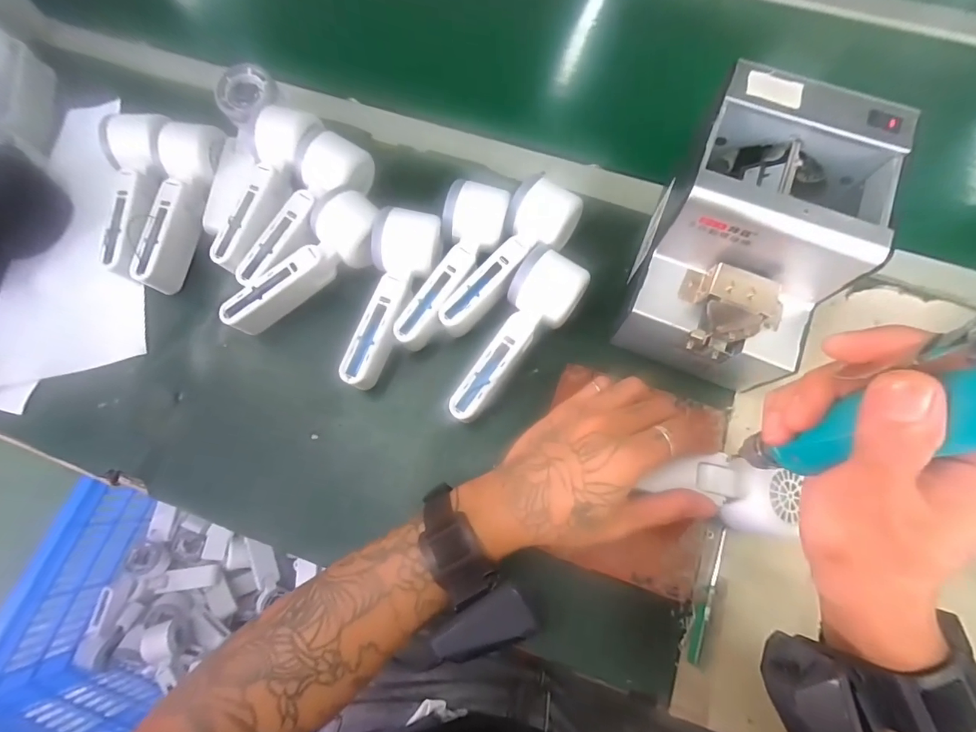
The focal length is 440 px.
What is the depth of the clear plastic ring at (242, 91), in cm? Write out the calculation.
Edges: (220, 111), (265, 71)
Actual size across the view ≈ 6.0 cm
Size in the image = √((265 − 220)² + (111 − 71)²) = 60 px
Depth = focal length × actual size ÷ size in the image = 440 × 6.0 ÷ 60 = 44.0 cm
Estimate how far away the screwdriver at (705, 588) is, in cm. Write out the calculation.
Edges: (720, 527), (690, 663)
Actual size across the view ≈ 10.9 cm
Size in the image = √((720 − 690)² + (663 − 527)²) = 139 px
Depth = focal length × actual size ÷ size in the image = 440 × 10.9 ÷ 139 = 34.5 cm
